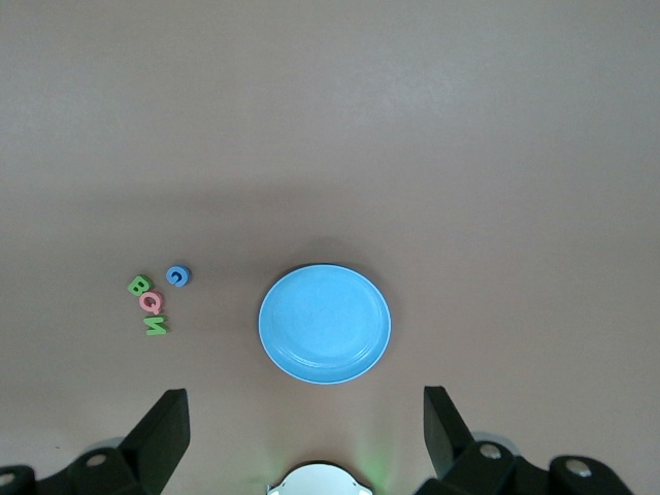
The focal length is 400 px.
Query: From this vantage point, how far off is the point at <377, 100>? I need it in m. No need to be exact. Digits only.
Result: 0.53
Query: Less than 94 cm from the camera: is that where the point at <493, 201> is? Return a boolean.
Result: true
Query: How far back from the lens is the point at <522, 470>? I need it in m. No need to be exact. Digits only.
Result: 0.10
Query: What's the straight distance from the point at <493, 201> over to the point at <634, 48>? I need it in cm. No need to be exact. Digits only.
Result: 25
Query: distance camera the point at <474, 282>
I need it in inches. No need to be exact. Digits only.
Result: 24
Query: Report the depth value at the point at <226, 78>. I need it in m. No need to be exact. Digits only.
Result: 0.53
